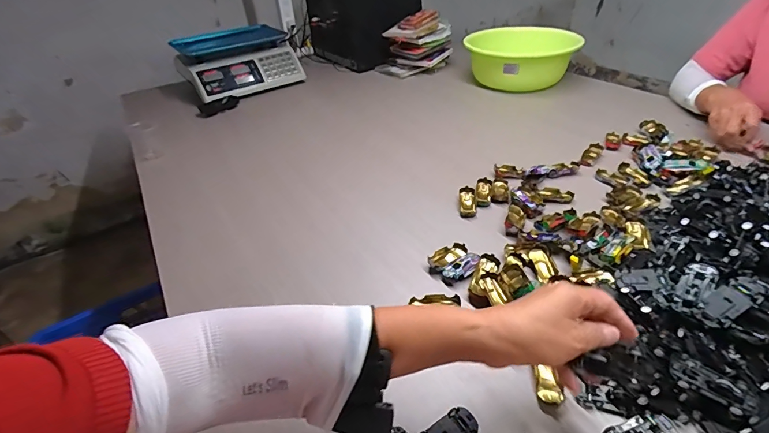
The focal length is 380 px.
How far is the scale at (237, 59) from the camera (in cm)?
130.7
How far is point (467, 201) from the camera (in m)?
0.65
